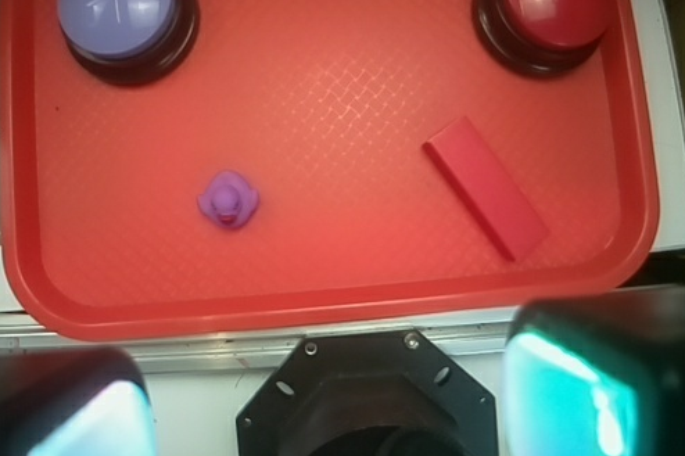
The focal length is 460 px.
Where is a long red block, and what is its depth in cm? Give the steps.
Pixel: (458, 150)
Edge pixels: (443, 130), (531, 249)
Span in pixels = sqrt((531 - 443)**2 + (249 - 130)**2) = 148 px
Real span ~ 9.4 cm
Distance from the camera = focal length * real span / span in pixels = 460 * 9.4 / 148 = 29.2 cm
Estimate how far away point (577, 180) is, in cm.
29.6
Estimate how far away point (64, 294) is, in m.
0.29
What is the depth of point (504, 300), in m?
0.28
